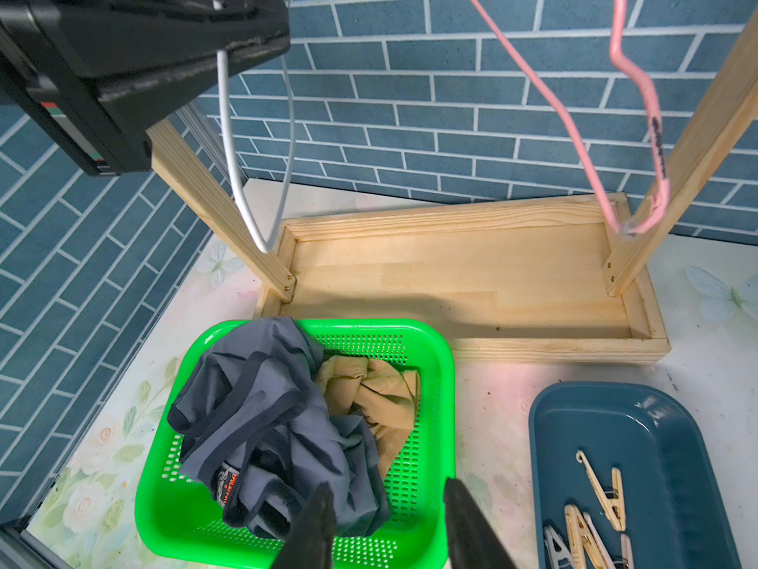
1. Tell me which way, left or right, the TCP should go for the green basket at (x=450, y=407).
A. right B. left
A
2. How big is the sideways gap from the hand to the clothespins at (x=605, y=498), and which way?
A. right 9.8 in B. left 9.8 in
A
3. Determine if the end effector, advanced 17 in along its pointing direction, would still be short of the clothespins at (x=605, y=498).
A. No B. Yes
A
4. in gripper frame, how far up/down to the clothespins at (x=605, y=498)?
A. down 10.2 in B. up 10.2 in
A
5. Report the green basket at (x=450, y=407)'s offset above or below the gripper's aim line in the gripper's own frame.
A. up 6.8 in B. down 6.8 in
B
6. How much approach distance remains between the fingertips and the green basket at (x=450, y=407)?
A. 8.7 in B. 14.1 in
A
